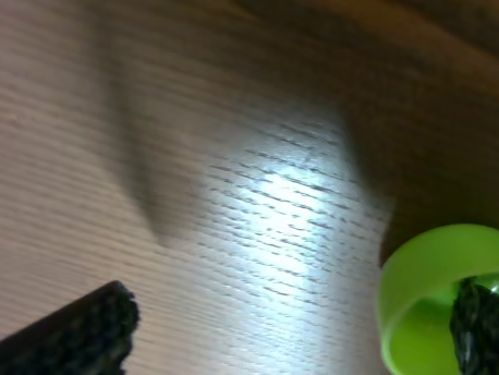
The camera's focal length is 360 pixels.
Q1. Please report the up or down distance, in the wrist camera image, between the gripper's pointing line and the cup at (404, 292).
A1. up by 0.4 inches

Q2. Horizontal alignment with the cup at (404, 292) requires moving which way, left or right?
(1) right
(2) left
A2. 1

